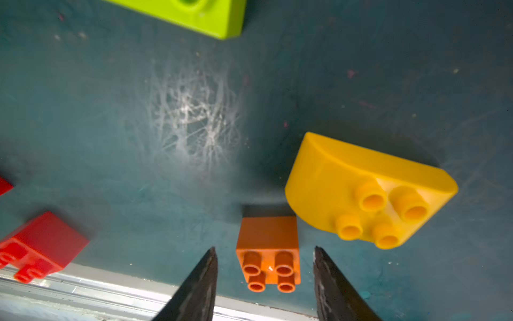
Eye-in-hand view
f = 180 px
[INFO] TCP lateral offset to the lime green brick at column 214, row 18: Left: 1.2cm
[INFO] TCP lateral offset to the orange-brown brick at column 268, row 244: Right: 0.4cm
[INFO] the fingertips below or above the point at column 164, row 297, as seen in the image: Above
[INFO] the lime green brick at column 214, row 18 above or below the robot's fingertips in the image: Above
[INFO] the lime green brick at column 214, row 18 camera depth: 4.6cm
